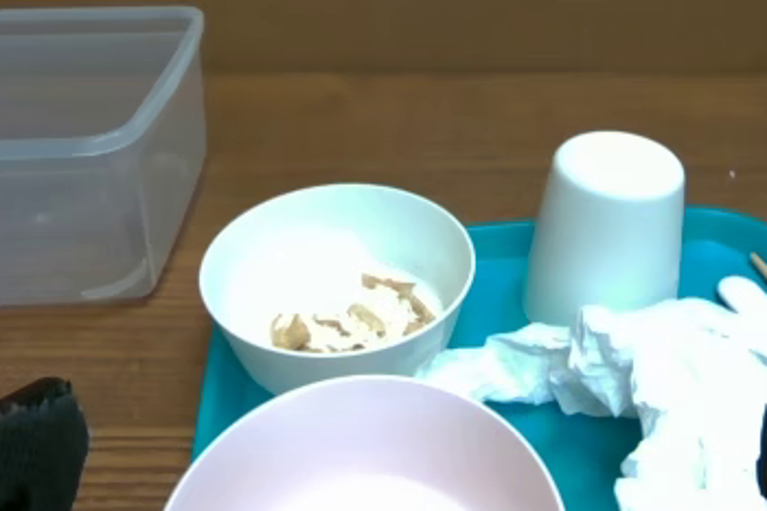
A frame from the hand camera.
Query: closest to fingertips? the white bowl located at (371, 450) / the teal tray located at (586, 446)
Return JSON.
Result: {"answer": "white bowl"}
